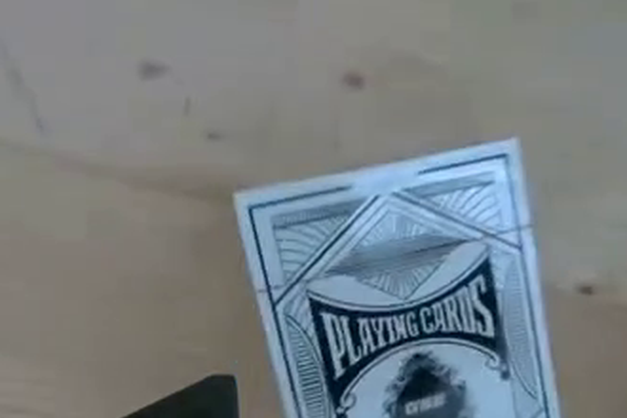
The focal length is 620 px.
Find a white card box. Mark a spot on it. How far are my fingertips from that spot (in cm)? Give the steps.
Where the fingertips would meet: at (451, 391), depth ≈ 11.0 cm
White card box: at (417, 344), depth ≈ 14.5 cm
Ahead = object depth - fingertip depth = 14.5 - 11.0 = 3.5 cm
Right of the fingertips ≈ -0.5 cm
Down from the fingertips ≈ -0.5 cm
Distance = √(ahead² + right² + down²) = √(3.5² + (-0.5)² + (-0.5)²) = 3.6 cm
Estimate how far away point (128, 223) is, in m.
0.147
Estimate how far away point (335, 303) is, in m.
0.139
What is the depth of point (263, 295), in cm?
13.7
